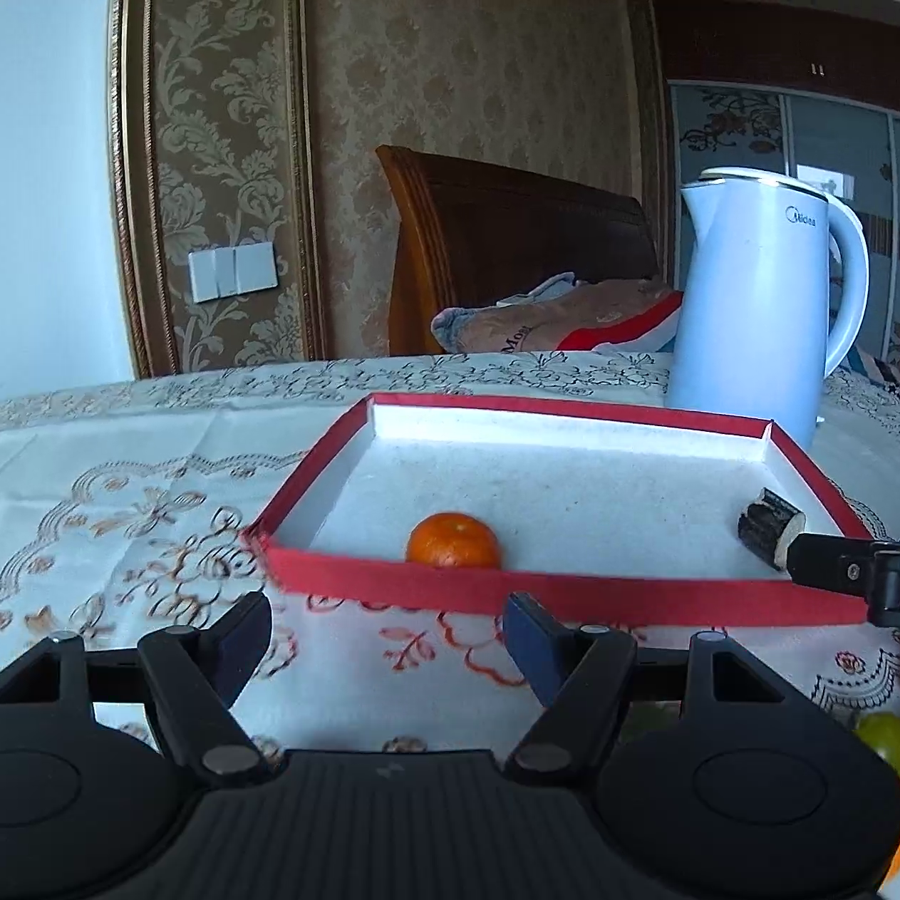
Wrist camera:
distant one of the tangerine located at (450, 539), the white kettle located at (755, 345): The white kettle
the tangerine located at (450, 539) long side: 4.0cm
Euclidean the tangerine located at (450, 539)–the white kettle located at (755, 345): 30.9cm
